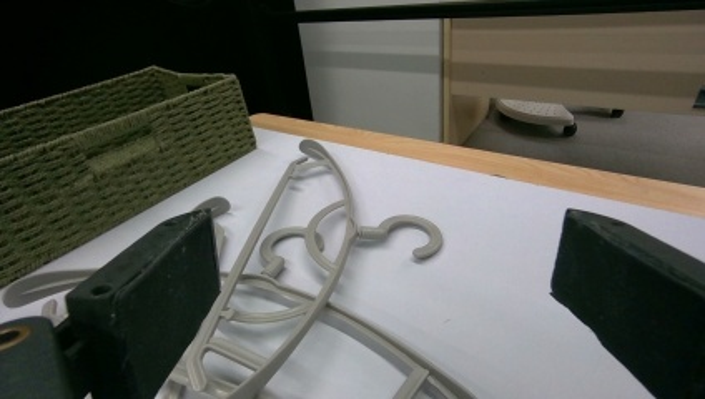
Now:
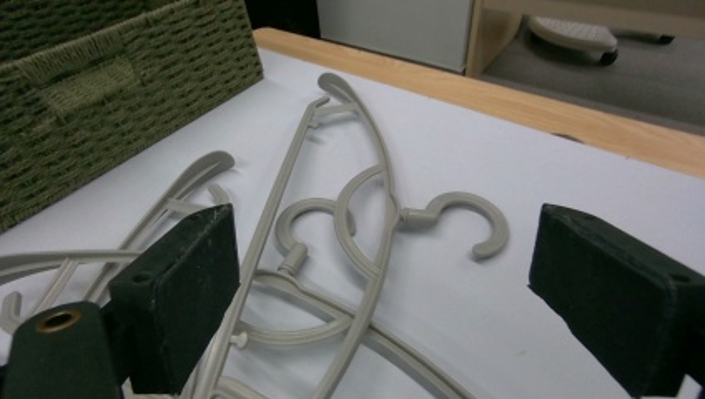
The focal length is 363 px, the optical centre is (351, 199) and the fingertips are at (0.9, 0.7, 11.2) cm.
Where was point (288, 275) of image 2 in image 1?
[268, 276]
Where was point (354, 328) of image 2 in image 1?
[313, 306]
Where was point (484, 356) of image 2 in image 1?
[418, 324]
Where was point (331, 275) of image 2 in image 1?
[303, 279]
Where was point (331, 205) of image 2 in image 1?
[304, 230]
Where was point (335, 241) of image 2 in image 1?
[306, 255]
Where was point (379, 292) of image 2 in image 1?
[334, 283]
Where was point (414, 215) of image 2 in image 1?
[368, 231]
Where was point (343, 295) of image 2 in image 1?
[310, 291]
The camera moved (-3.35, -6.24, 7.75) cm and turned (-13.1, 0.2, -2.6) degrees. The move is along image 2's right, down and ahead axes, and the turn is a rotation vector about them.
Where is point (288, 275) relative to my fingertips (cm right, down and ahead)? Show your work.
Match in image 1: (268, 276)
Lens distortion: small
With the camera's turn undone = (268, 276) rotated by (13.1, -0.2, 2.6) degrees = (267, 188)
Parallax in y = 188 - 275 = -87 px
Pixels from centre = 188 - 199 = -11 px
Depth = (focal length * move down - pixels from centre * move ahead) / parallax = (363 * (-6.24) - (-11) * 7.75) / (-87) = (-2265.12 - (-85.25)) / (-87) = -2179.87 / (-87) = 25.1 cm
Right of the camera = (x - centre x) * depth / focal length = (288 - 351) * 25.1 / 363 = -4.4 cm
Down from the camera = (y - centre y) * depth / focal length = (275 - 199) * 25.1 / 363 = 5.3 cm
Offset = (right, down, depth) - fingertips = (-4.4, 5.3, 25.1) - (0.9, 0.7, 11.2) = (-5.3, 4.6, 13.9) cm
Between the fingers? no
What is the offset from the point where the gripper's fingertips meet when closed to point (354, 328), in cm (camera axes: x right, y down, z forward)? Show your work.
Match in image 1: (313, 306)
Lens distortion: small
With the camera's turn undone = (313, 306) rotated by (13.1, -0.2, 2.6) degrees = (310, 218)
Parallax in y = 218 - 328 = -110 px
Pixels from centre = 218 - 199 = 19 px
Depth = (focal length * move down - pixels from centre * move ahead) / parallax = (363 * (-6.24) - 19 * 7.75) / (-110) = (-2265.12 - 147.25) / (-110) = -2412.37 / (-110) = 21.9 cm
Right of the camera = (x - centre x) * depth / focal length = (354 - 351) * 21.9 / 363 = 0.2 cm
Down from the camera = (y - centre y) * depth / focal length = (328 - 199) * 21.9 / 363 = 7.8 cm
Offset = (right, down, depth) - fingertips = (0.2, 7.8, 21.9) - (0.9, 0.7, 11.2) = (-0.7, 7.1, 10.7) cm
Between the fingers? no
